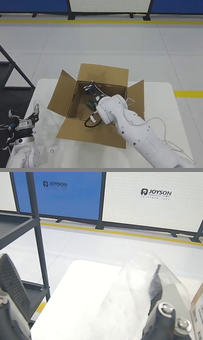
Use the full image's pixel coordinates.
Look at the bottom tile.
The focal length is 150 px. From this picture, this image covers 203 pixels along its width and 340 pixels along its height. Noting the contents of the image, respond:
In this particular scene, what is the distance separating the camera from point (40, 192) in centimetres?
227.2

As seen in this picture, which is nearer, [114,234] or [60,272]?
[60,272]

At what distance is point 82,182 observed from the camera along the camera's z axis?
7.098 feet

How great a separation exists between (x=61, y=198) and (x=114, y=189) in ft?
2.71

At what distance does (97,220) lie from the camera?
2429 mm

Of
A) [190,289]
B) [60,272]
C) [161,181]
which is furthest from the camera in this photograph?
[161,181]

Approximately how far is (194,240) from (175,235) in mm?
277

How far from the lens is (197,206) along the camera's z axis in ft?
7.18

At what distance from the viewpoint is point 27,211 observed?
2.42 m

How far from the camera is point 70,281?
0.41 meters

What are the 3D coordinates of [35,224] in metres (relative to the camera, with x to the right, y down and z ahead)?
(-0.232, -0.113, 0.503)

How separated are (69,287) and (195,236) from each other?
2542 millimetres

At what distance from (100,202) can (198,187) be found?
1.32 metres

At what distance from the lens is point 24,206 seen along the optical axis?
2.38 meters

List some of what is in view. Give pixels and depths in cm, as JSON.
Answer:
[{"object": "white table", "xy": [71, 287], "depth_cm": 39.3}]

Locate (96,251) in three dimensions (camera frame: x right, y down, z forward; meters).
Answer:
(-0.055, -0.051, 1.832)

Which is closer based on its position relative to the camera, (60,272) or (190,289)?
(190,289)

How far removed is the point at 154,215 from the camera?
2318 millimetres
